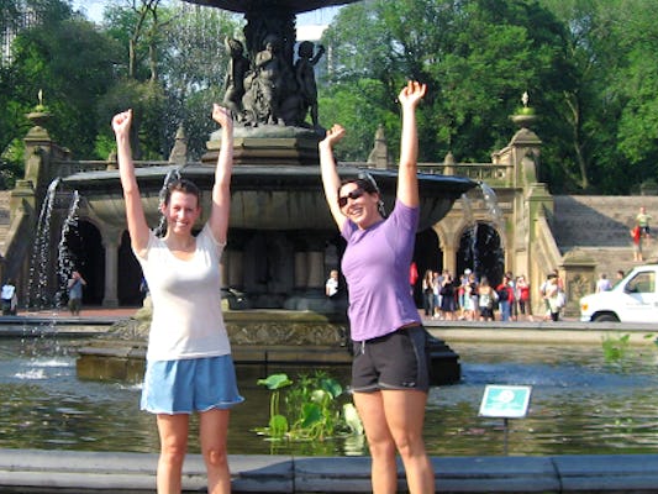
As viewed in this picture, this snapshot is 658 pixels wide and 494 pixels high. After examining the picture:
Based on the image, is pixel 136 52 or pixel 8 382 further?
pixel 136 52

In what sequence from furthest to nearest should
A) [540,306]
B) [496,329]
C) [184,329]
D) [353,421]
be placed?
[540,306]
[496,329]
[353,421]
[184,329]

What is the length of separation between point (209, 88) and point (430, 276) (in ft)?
99.2

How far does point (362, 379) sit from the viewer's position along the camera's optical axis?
5.69 meters

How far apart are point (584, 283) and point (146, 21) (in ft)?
152

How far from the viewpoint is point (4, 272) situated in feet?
118

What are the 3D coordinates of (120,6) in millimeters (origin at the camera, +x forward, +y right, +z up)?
(75811, -11472, 13211)

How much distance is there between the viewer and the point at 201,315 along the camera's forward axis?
556cm

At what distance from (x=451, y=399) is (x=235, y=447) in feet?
11.3

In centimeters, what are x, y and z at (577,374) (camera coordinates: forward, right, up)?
(1390, 246, -127)

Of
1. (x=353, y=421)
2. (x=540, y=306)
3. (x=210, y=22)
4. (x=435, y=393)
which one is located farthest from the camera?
(x=210, y=22)

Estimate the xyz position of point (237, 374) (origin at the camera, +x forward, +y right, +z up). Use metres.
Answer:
(12.02, -0.79, -1.11)

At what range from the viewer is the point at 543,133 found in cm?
6514

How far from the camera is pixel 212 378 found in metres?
5.52

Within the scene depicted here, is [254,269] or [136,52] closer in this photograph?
[254,269]

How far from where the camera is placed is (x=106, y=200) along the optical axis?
12.4 metres

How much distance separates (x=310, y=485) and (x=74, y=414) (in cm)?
417

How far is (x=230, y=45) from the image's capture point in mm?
13587

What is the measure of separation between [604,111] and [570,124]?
1.78 m

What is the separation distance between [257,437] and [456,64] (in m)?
56.3

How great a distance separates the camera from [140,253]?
5713 mm

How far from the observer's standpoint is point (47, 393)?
11089 mm
